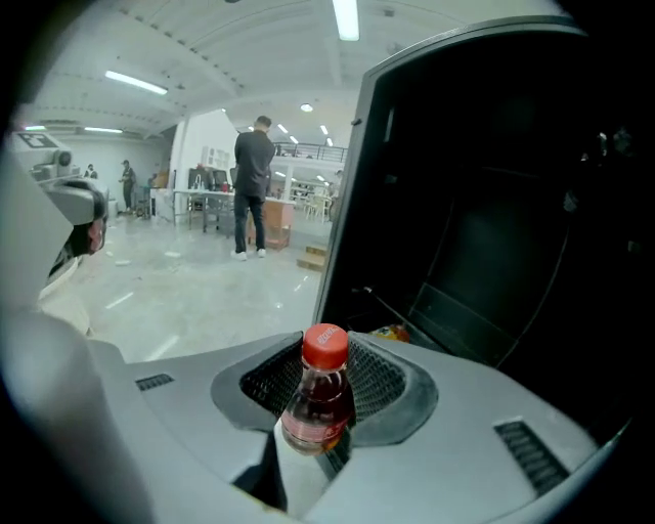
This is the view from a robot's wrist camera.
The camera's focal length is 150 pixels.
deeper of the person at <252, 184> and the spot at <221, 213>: the spot at <221, 213>
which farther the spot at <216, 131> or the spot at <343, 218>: the spot at <216, 131>
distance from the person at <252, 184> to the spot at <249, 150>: 0.39 m
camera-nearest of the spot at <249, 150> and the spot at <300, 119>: the spot at <249, 150>
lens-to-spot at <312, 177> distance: 4.49 m
